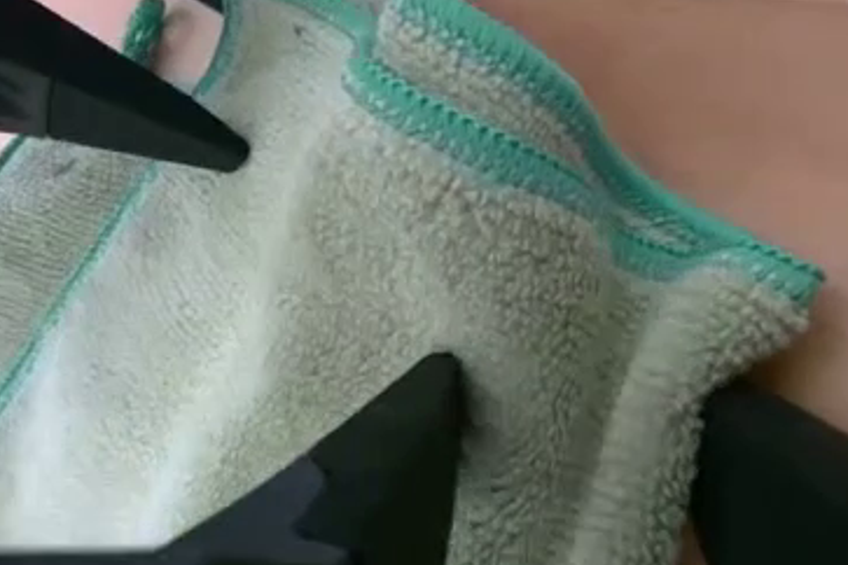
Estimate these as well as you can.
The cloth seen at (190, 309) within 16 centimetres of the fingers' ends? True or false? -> true
